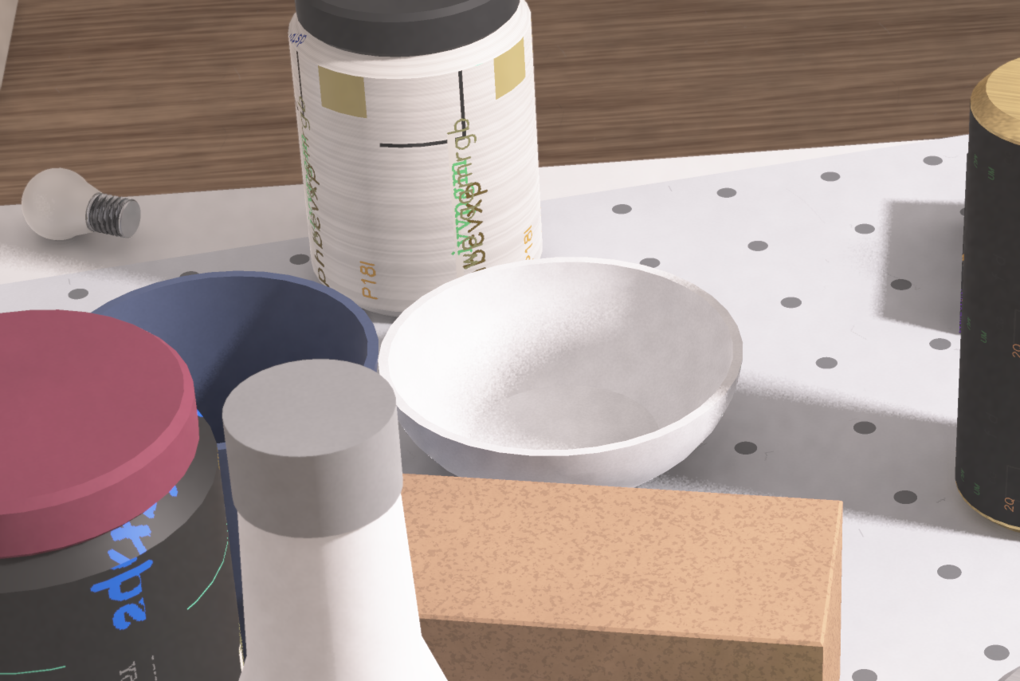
Checking point (557, 96) against the box located at (623, 582), the farther from the camera turns out to be point (557, 96).
The depth at the bowl located at (562, 371) is 913 millimeters.
Of point (463, 486) and the bulb located at (76, 207), the one with the larger depth is the bulb located at (76, 207).
The depth at point (307, 177) is 950 millimeters.
From the viewpoint of this photo, point (644, 387) is 903 millimeters away.
Point (558, 177) appears at a camera distance of 1033 millimeters.
